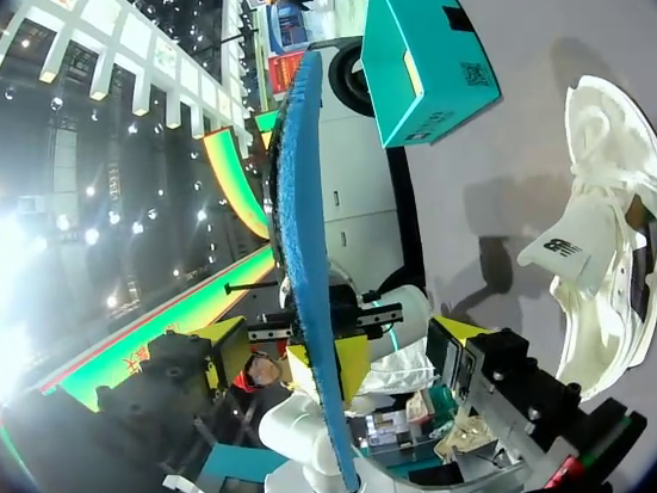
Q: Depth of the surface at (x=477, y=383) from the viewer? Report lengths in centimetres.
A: I'd say 6.3 centimetres.
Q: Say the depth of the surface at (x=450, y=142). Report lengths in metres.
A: 0.504 metres or so.
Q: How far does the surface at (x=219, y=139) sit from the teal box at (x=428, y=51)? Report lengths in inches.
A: Looks like 259.7 inches.
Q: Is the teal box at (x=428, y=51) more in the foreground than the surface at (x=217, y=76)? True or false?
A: True
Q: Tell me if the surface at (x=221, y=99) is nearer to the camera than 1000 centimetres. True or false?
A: True
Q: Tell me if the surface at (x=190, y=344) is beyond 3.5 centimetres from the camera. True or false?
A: True
